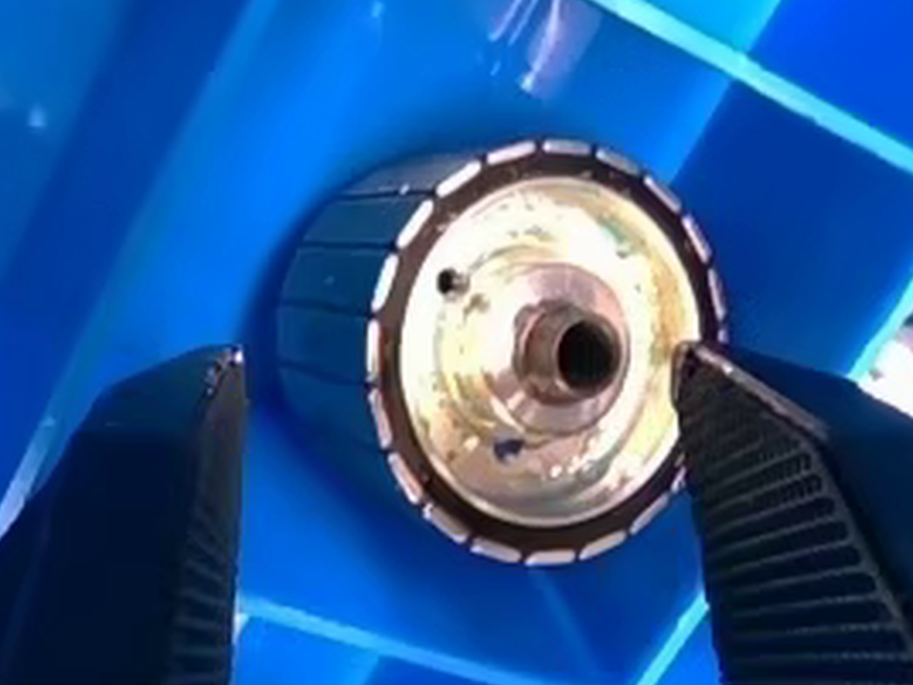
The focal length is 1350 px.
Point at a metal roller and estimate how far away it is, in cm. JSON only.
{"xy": [499, 352], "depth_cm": 12.3}
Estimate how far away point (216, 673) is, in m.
0.08
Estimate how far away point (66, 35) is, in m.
0.12
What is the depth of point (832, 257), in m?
0.12
